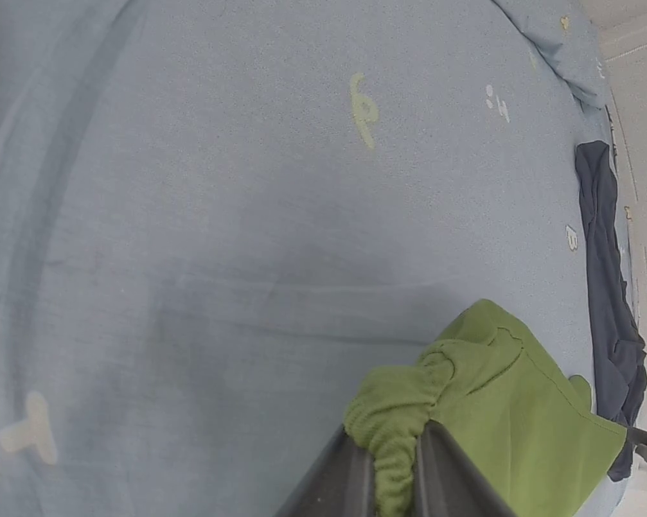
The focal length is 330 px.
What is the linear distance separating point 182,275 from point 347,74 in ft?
0.489

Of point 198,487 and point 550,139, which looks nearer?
point 198,487

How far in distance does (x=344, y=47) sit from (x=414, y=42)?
8.3cm

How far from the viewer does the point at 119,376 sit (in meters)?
0.112

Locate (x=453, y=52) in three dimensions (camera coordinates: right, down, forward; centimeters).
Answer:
(11.6, -19.5, 26.5)

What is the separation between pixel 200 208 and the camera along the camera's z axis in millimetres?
136

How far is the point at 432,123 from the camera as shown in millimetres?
228

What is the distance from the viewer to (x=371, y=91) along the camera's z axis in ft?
0.648

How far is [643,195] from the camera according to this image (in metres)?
0.652

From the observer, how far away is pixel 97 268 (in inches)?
4.43

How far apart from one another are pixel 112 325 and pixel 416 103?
224 millimetres

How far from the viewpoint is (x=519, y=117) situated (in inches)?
12.90

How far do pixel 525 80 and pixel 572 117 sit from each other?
0.215 metres

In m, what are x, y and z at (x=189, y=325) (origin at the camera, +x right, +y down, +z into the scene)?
(-0.052, 0.026, 0.128)

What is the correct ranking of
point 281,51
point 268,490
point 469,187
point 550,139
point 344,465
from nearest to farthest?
1. point 344,465
2. point 268,490
3. point 281,51
4. point 469,187
5. point 550,139

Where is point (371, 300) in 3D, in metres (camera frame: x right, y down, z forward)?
(0.025, 0.022, 0.177)

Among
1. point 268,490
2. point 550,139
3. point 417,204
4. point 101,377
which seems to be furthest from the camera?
point 550,139

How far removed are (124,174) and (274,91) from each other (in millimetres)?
83

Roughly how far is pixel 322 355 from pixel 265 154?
9.8 cm

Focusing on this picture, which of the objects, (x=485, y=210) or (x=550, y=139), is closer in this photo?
(x=485, y=210)

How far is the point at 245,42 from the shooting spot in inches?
6.05

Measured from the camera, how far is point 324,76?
17.9cm

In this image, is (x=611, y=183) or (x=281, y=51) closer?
(x=281, y=51)
